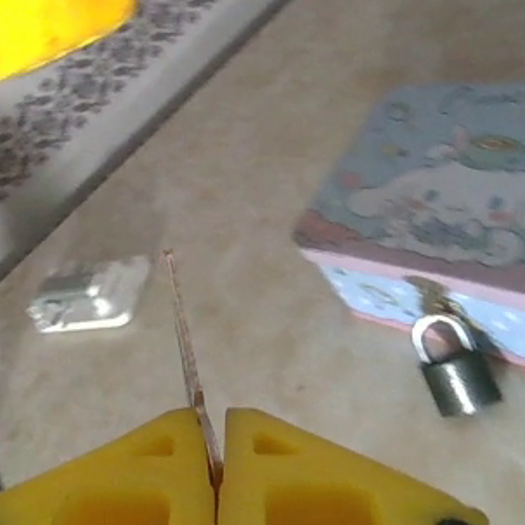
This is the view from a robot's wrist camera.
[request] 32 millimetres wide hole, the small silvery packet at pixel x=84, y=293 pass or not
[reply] no
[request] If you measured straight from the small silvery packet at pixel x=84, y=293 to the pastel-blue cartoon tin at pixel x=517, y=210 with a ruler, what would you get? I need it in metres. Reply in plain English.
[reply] Taking depth into account, the small silvery packet at pixel x=84, y=293 and the pastel-blue cartoon tin at pixel x=517, y=210 are 0.351 metres apart.
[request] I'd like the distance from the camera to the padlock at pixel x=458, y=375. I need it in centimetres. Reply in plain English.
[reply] Relative to the camera, the padlock at pixel x=458, y=375 sits at a depth of 32.7 centimetres.
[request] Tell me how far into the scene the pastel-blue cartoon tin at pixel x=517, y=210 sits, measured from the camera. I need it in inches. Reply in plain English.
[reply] The range from the camera to the pastel-blue cartoon tin at pixel x=517, y=210 is 12.2 inches.
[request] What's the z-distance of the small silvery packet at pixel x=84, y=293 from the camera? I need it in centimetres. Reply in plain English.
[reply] The estimated depth of the small silvery packet at pixel x=84, y=293 from the camera is 55.2 centimetres.
